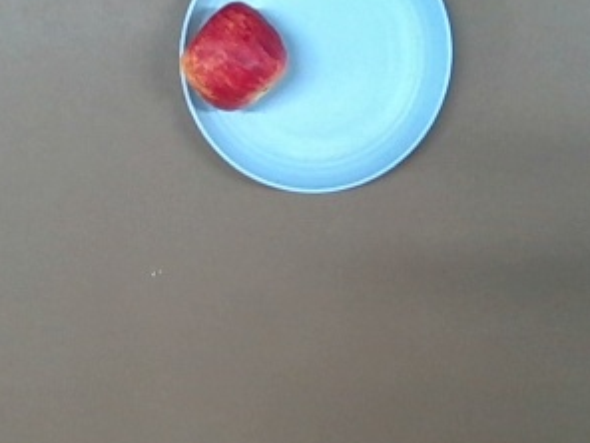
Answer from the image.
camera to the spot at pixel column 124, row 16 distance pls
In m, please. Roughly 0.587 meters from the viewpoint.
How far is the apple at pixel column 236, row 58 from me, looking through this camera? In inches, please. Roughly 20.7 inches from the viewpoint.
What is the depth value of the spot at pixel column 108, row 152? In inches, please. Its depth is about 24.0 inches.
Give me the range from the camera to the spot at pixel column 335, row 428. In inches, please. It's about 26.0 inches away.
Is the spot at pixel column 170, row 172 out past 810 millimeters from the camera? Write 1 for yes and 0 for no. 0
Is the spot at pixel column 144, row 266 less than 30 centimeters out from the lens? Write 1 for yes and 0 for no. 0
